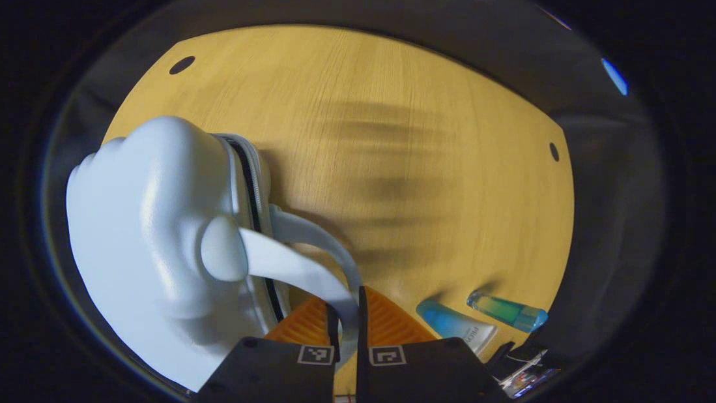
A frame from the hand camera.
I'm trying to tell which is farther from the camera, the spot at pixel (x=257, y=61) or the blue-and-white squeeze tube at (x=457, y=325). Comparing the spot at pixel (x=257, y=61) with the blue-and-white squeeze tube at (x=457, y=325), the object at greater depth is the spot at pixel (x=257, y=61).
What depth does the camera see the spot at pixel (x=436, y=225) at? From where the picture was taken, the spot at pixel (x=436, y=225) is about 25.8 cm away.
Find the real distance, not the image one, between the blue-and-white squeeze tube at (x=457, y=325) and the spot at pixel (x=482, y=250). Straight-line distance, the blue-and-white squeeze tube at (x=457, y=325) to the spot at pixel (x=482, y=250): 15.4 cm.
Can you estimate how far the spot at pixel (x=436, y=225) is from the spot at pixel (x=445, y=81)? From the spot at pixel (x=445, y=81) to the spot at pixel (x=436, y=225) it is 27.7 cm.
